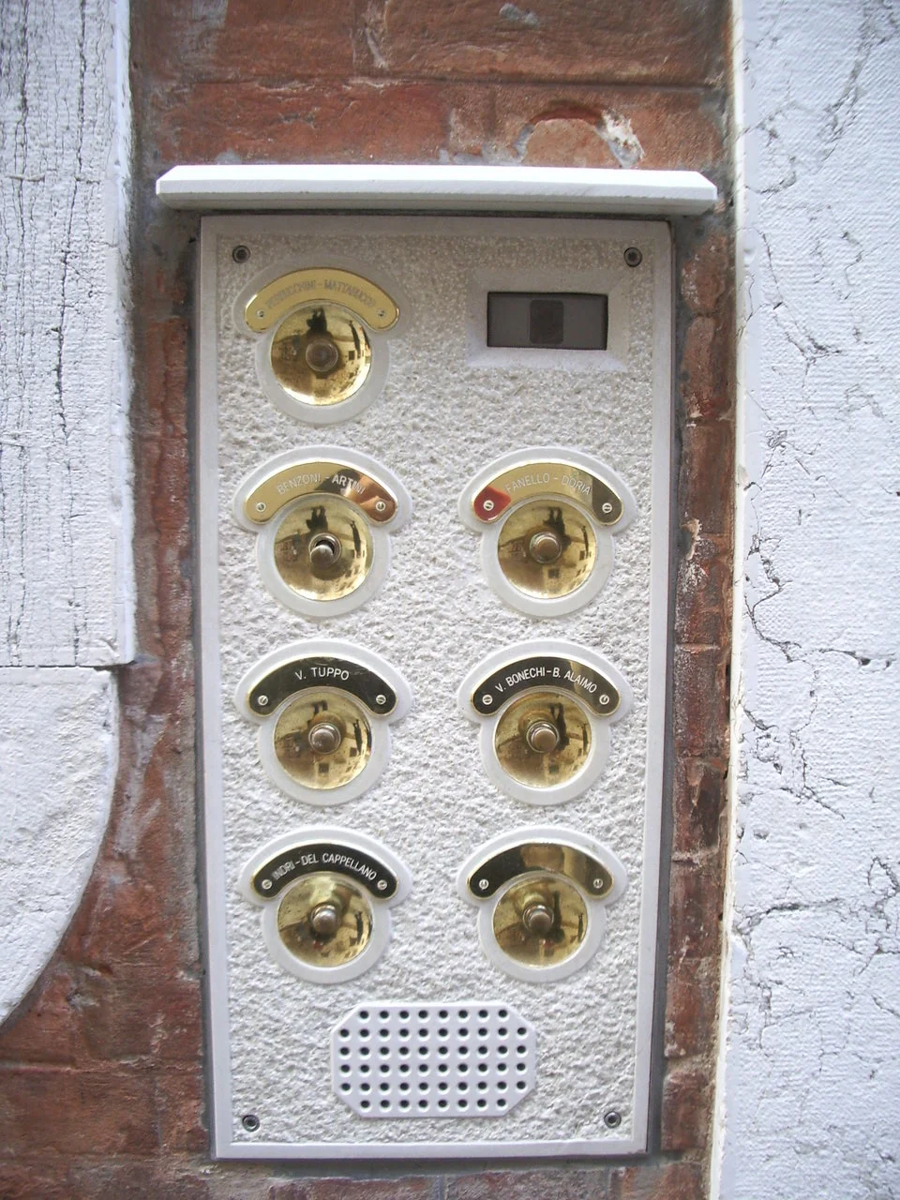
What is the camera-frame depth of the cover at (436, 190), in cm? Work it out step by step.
Opposite edges: (154, 186), (717, 193)
True size across the view ≈ 30.7 cm
Size in pixels = √((717 − 154)² + (193 − 186)²) = 563 px
Focal length ≈ 1210 px
Distance from the camera = focal length × true size / size in pixels = 1210 × 30.7 / 563 = 66.0 cm
